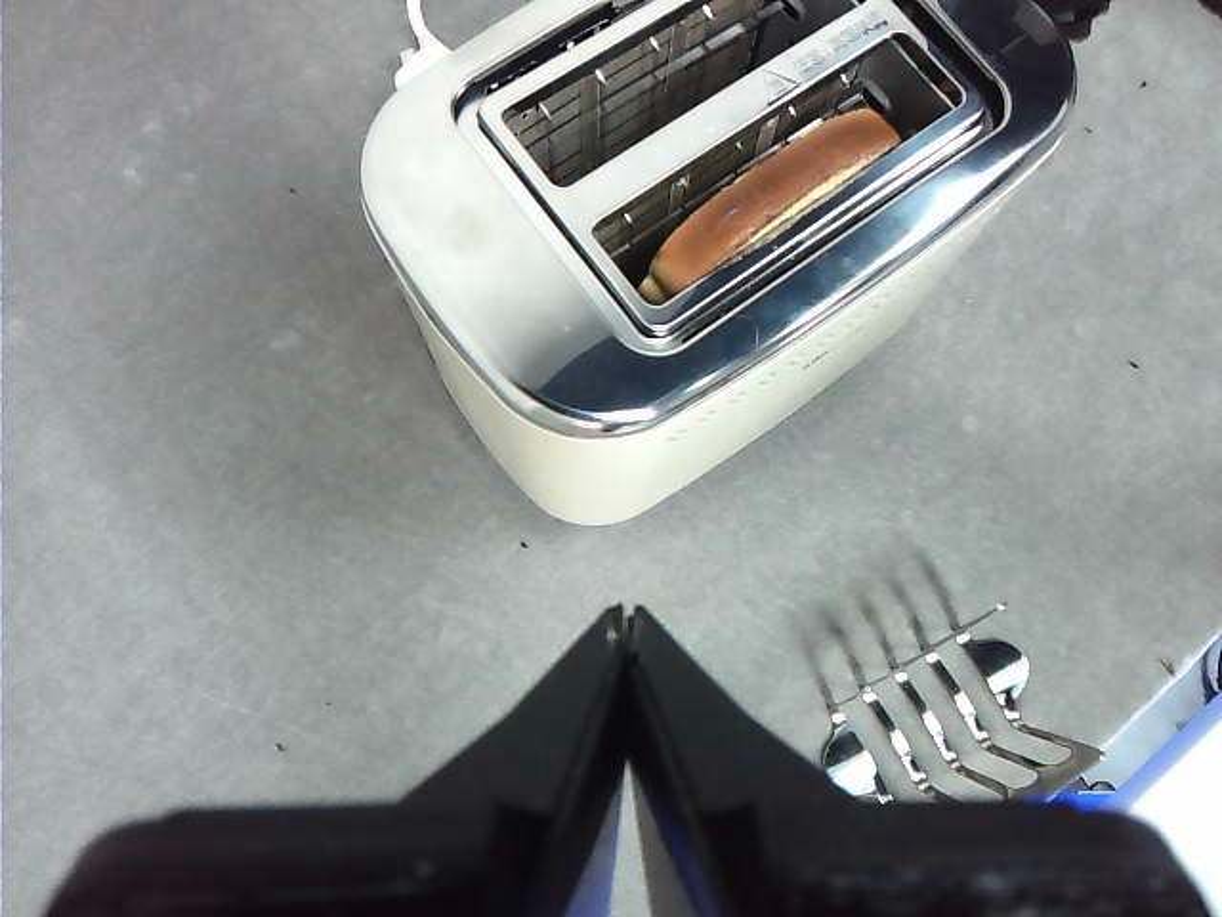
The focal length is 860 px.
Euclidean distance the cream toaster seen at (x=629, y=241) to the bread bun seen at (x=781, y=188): 57 mm
